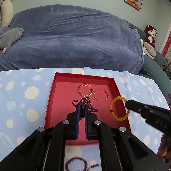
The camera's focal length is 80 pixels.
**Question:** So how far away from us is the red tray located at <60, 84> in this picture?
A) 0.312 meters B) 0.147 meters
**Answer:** A

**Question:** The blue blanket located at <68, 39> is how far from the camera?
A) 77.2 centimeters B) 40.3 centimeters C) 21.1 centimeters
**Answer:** A

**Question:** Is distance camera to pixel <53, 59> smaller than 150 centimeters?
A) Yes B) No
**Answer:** A

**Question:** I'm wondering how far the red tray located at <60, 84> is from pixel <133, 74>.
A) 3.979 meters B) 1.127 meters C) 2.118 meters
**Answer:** B

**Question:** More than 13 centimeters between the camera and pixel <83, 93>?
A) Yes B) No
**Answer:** A

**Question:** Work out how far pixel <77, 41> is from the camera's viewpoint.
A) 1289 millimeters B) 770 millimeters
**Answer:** B

